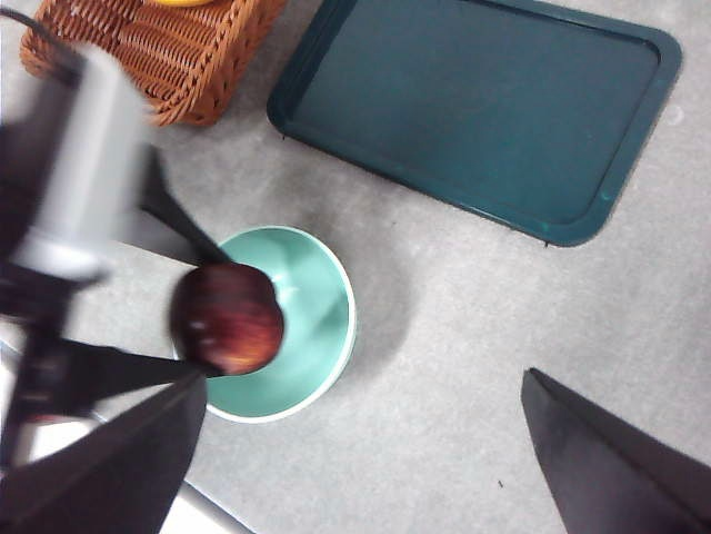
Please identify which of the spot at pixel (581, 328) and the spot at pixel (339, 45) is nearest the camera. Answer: spot at pixel (581, 328)
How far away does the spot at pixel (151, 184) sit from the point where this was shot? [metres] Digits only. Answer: 0.22
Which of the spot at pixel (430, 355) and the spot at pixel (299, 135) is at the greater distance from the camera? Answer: spot at pixel (299, 135)
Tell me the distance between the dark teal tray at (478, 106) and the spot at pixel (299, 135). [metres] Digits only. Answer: 0.14
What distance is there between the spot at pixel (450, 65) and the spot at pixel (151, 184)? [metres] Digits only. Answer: 0.25
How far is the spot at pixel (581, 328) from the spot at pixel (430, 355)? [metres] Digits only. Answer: 0.09
